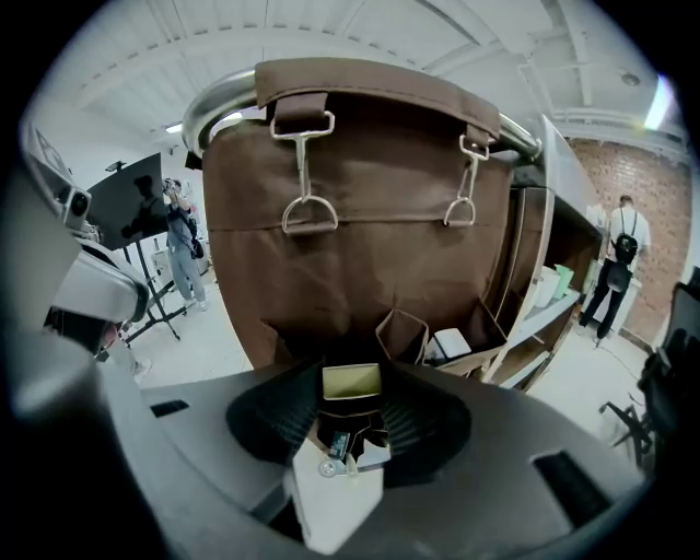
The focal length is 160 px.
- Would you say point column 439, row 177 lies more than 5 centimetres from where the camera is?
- yes
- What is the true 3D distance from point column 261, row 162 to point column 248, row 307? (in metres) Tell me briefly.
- The estimated distance from point column 248, row 307 to point column 261, row 162 is 0.112 metres.
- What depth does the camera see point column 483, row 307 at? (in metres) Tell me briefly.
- From the viewpoint of this photo, point column 483, row 307 is 0.152 metres away.
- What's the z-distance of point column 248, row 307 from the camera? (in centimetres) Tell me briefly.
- Seen from the camera, point column 248, row 307 lies at a depth of 12.8 centimetres.
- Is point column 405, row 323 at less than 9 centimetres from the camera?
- no
